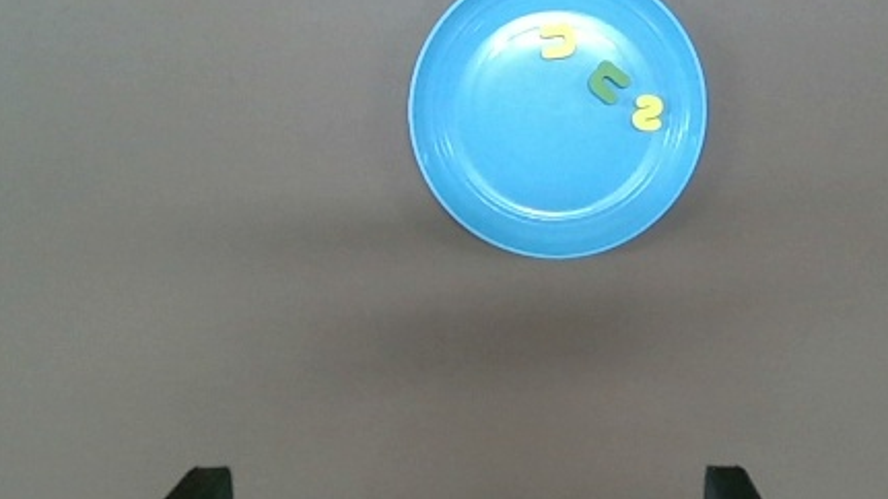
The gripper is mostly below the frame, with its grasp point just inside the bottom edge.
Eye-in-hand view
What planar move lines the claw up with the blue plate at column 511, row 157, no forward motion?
Right by 0.3 centimetres and up by 4.5 centimetres.
